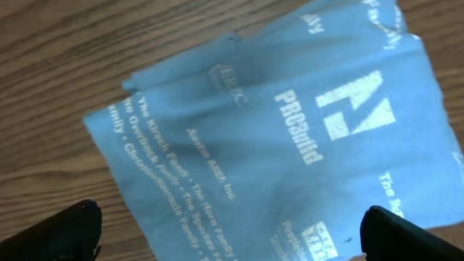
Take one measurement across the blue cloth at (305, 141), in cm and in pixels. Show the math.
Actual size ≈ 21.9 cm
Endpoints: (132, 213), (438, 87)
Apparent size = √((438 − 132)² + (213 − 87)²) = 331 px
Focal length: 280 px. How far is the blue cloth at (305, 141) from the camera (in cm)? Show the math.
Depth = focal length × actual size / apparent size = 280 × 21.9 / 331 = 18.5 cm
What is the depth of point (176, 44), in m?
0.203
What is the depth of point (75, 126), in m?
0.205
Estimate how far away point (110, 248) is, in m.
0.216
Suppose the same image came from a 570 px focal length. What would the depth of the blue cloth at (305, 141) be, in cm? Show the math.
Depth = focal length × actual size / apparent size = 570 × 21.9 / 331 = 37.7 cm
